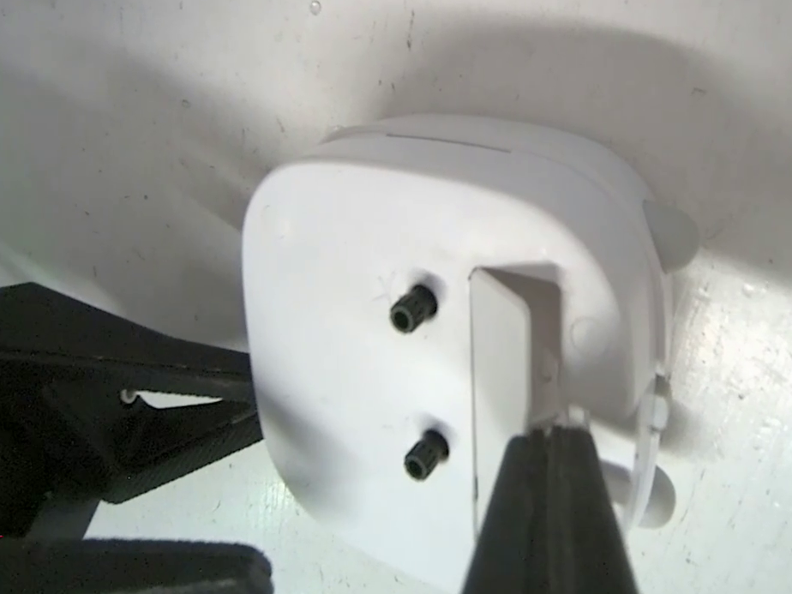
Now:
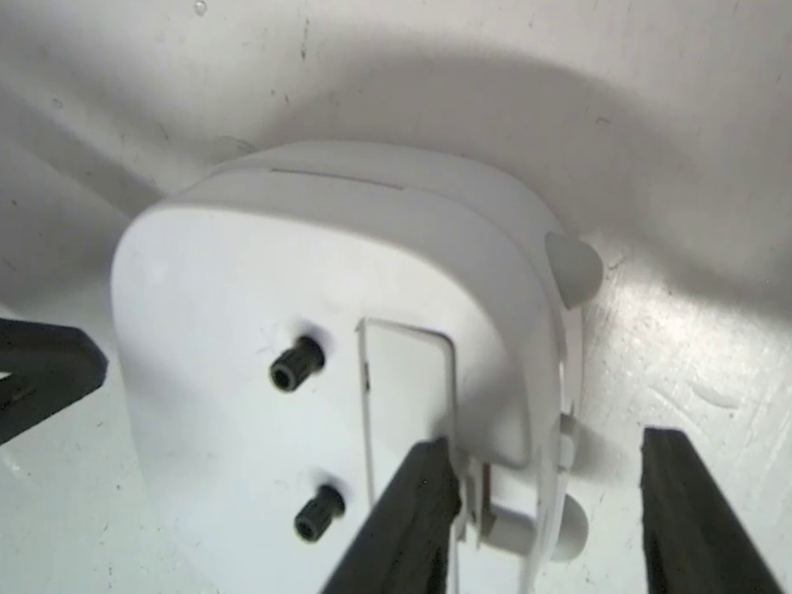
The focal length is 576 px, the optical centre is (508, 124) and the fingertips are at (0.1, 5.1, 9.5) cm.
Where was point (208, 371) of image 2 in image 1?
[329, 317]
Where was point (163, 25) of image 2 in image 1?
[281, 25]
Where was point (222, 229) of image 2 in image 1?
[346, 182]
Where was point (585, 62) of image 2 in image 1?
[681, 33]
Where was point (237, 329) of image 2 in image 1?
[357, 277]
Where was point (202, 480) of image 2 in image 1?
[316, 424]
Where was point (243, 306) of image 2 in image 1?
[363, 255]
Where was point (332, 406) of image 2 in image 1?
[441, 352]
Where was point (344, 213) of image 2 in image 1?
[464, 173]
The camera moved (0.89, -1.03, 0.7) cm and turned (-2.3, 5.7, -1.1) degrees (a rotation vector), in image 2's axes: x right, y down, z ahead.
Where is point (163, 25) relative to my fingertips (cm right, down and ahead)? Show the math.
In image 1: (281, 25)
Lens distortion: small
With the camera's turn undone = (281, 25) rotated by (2.3, -5.7, 1.1) degrees = (212, -9)
Disparity in x = 212 - 163 = 49 px
Pixels from centre = 212 - 508 = -296 px
Depth = (focal length · move right - pixels from centre · move ahead) / disparity = (576 · 0.89 - (-296) · 0.7) / 49 = (512.64 - (-207.2)) / 49 = 719.84 / 49 = 14.7 cm
Right of the camera ≈ -8.9 cm
Down from the camera ≈ -2.4 cm
From the fingertips = (right, down, depth) - fingertips = (-8.9, -2.4, 14.7) - (0.1, 5.1, 9.5) = (-9.0, -7.5, 5.2) cm
Is that point where the fingertips would close? no
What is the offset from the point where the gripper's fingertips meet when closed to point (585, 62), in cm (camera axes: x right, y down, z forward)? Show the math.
In image 1: (681, 33)
Lens distortion: small
With the camera's turn undone = (681, 33) rotated by (2.3, -5.7, 1.1) degrees = (623, 14)
Disparity in y = 14 - 62 = -48 px
Pixels from centre = 14 - 124 = -110 px
Depth = (focal length · move down - pixels from centre · move ahead) / disparity = (576 · (-1.03) - (-110) · 0.7) / (-48) = (-593.28 - (-77)) / (-48) = -516.28 / (-48) = 10.8 cm
Right of the camera = (x - centre x) · depth / focal length = (585 - 508) · 10.8 / 576 = 1.4 cm
Down from the camera = (y - centre y) · depth / focal length = (62 - 124) · 10.8 / 576 = -1.2 cm
From the fingertips = (right, down, depth) - fingertips = (1.4, -1.2, 10.8) - (0.1, 5.1, 9.5) = (1.3, -6.3, 1.3) cm
Is that point where the fingertips would close? no
